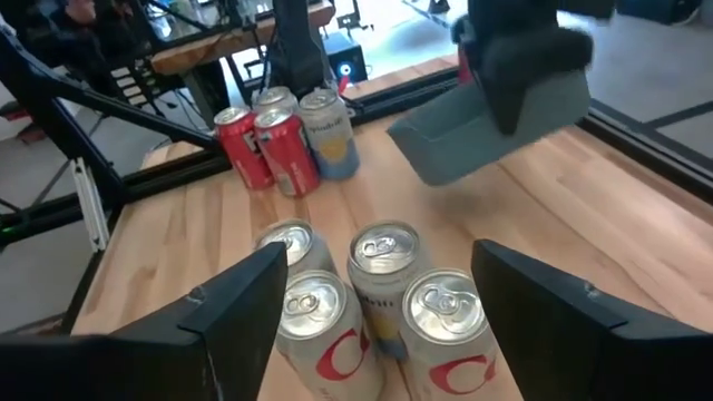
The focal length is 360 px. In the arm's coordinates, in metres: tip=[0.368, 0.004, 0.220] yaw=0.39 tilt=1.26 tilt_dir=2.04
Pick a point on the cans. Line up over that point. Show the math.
Cans: at (379, 277)
Where the gripper would land: below the picture
Error right in the picture ~ -0.022 m
Error up in the picture ~ 0.084 m
Picture right, in the arm's axes = (cos(yaw), sin(yaw)) = (cos(0.39), sin(0.39)) = (0.925, 0.380)
Picture up, in the arm's axes = (-sin(yaw), cos(yaw)) = (-0.380, 0.925)
Move = error right * picture right + error up * picture up = -0.022 * (0.925, 0.380) + 0.084 * (-0.380, 0.925) = (-0.052, 0.069) m
Target = tip + move = (0.368, 0.004) + (-0.052, 0.069) = (0.316, 0.073) m
Length of the move = sqrt((-0.052)**2 + 0.069**2) = 0.086 m
Lined up already (within 0.02 m)? 0.086 >= 0.02, so no
